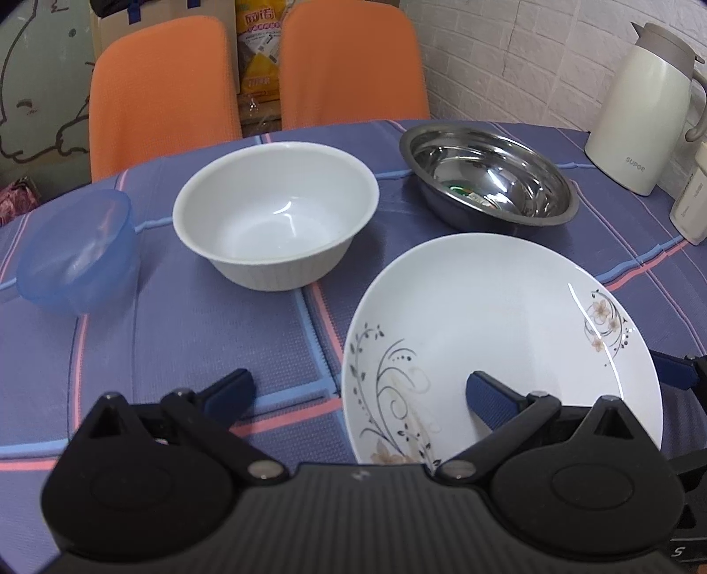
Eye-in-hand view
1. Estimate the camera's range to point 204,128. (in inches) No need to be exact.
Roughly 22 in from the viewpoint.
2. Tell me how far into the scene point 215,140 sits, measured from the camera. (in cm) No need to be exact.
Estimated at 59 cm.
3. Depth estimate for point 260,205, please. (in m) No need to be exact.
Roughly 0.21 m.
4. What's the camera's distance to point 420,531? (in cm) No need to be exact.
It's 4 cm away.
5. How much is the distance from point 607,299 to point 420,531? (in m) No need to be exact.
Approximately 0.19 m.
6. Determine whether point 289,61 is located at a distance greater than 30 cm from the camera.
Yes.
